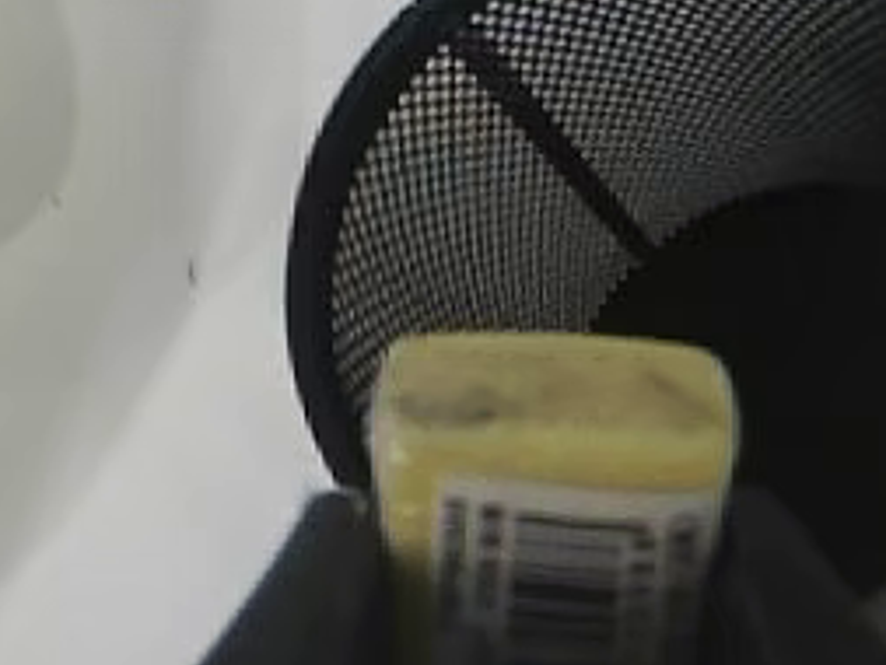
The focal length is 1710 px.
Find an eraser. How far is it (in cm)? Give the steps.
Location: (555, 582)
Edge pixels: (400, 591), (702, 591)
Size in the image = 702 - 400 = 302 px
Actual size ~ 1.8 cm
Distance from the camera = focal length * actual size / size in the image = 1710 * 1.8 / 302 = 10.2 cm
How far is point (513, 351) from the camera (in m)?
0.110
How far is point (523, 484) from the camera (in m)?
0.102
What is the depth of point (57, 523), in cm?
30.3
